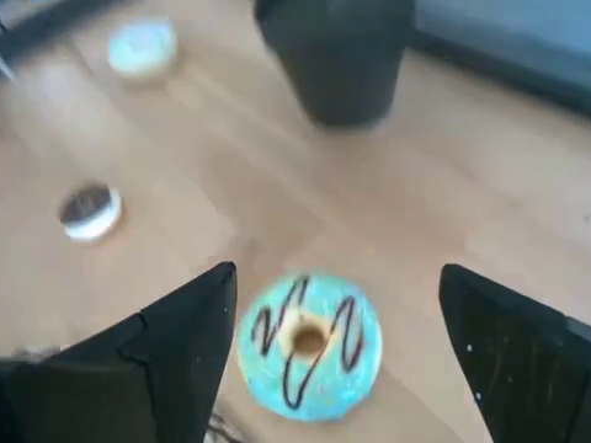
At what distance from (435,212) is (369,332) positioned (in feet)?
0.362

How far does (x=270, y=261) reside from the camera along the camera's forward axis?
28.5 centimetres

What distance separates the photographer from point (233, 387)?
239 mm

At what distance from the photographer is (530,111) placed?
313 millimetres

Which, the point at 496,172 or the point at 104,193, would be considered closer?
the point at 496,172

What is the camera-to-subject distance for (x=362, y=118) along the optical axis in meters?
0.334

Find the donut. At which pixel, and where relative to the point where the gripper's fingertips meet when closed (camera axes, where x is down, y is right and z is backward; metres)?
[307, 339], offset (0.046, -0.007, -0.109)

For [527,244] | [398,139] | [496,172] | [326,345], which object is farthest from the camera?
[398,139]

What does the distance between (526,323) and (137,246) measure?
29.8cm

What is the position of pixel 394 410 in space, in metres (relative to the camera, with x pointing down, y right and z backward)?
(0.103, 0.054, -0.214)

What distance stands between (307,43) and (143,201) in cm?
18.9

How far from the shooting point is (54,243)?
340mm

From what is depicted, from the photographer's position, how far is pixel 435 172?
298mm

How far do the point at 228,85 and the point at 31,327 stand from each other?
279mm

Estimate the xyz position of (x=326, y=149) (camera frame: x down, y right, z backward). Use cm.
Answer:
(-6.1, 2.7, -33.5)

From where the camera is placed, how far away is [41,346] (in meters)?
0.283

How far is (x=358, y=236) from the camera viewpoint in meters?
0.281
